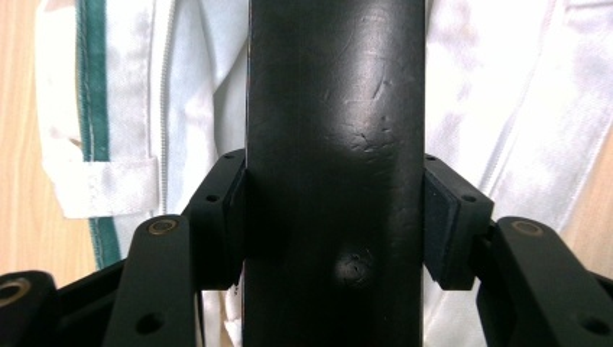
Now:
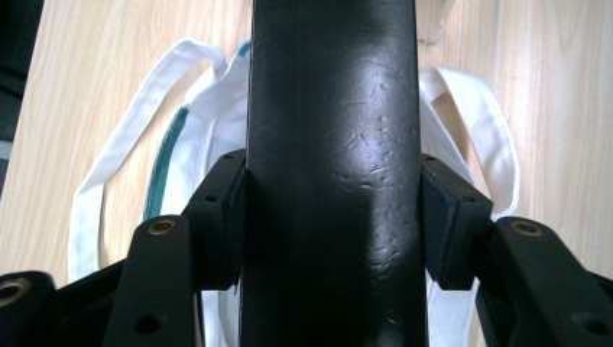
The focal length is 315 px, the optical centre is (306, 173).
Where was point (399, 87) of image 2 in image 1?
moved
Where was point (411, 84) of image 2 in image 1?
moved
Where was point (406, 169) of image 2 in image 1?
moved
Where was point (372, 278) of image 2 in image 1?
moved
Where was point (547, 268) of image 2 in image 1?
on the gripper
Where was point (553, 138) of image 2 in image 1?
out of view
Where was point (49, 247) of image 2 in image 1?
[24, 92]
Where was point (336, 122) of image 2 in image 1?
moved
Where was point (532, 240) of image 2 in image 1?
on the gripper
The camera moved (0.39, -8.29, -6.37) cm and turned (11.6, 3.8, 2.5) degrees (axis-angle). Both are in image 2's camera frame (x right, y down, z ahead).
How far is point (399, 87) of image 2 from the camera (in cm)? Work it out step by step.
Same point in image 1: it moved, so can't triangulate
Estimated depth: about 8.8 cm
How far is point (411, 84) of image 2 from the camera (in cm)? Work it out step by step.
Same point in image 1: it moved, so can't triangulate
Estimated depth: about 8.9 cm
